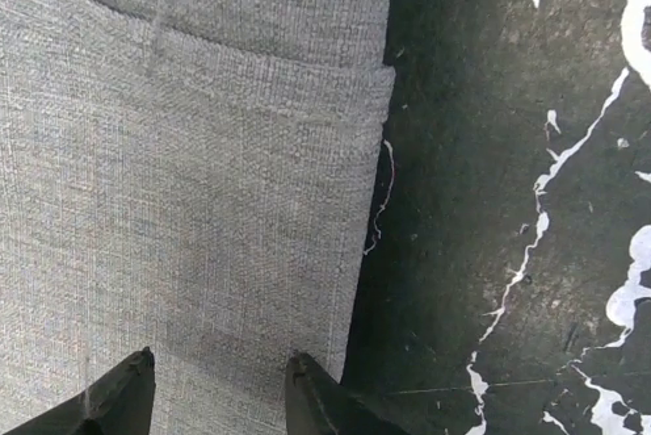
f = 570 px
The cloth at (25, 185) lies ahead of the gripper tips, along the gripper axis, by 0.04 m.
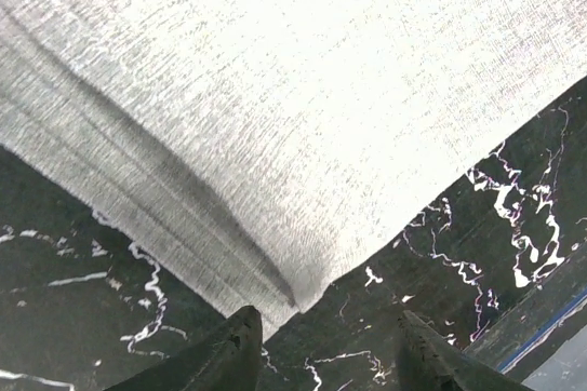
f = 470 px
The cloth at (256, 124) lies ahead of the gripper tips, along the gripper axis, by 0.05 m.
